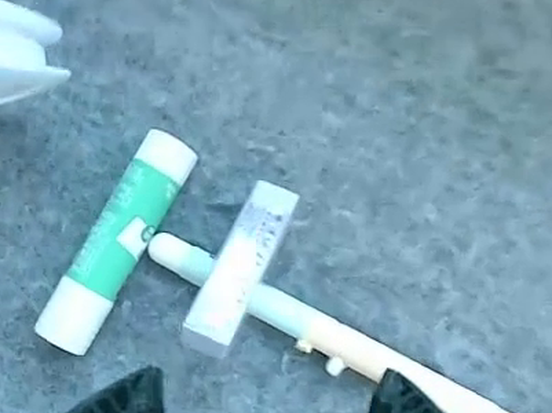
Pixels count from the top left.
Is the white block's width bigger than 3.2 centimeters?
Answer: No
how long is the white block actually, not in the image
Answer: 6.1 centimeters
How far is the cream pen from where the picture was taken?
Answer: 20.3 centimeters
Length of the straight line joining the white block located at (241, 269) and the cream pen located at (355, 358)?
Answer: 4.9 centimeters
